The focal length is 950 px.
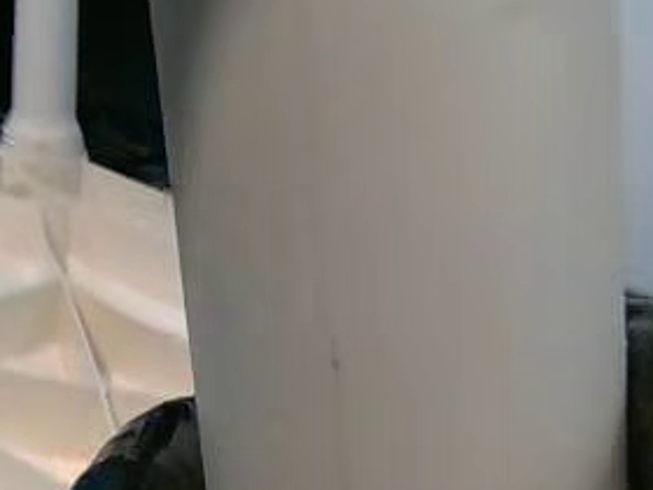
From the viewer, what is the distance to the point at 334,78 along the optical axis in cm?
6.6

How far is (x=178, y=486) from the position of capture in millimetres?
75

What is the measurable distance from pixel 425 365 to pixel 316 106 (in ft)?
0.066

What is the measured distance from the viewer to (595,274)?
7.1 cm

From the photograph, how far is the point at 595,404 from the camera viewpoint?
0.236ft

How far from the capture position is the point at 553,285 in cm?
6.9

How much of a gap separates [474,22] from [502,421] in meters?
0.029

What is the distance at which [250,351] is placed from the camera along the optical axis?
0.071m

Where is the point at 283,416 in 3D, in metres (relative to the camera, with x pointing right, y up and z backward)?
(-0.003, -0.013, -0.071)

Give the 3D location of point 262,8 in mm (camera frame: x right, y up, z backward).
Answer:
(-4, 16, -67)

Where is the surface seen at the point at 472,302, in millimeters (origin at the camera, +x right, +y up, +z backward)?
(11, -4, -68)

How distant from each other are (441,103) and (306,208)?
1.2 centimetres

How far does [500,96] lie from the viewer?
67mm

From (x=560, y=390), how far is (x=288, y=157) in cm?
2.7

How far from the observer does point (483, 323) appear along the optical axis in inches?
2.69

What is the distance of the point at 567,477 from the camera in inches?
2.81
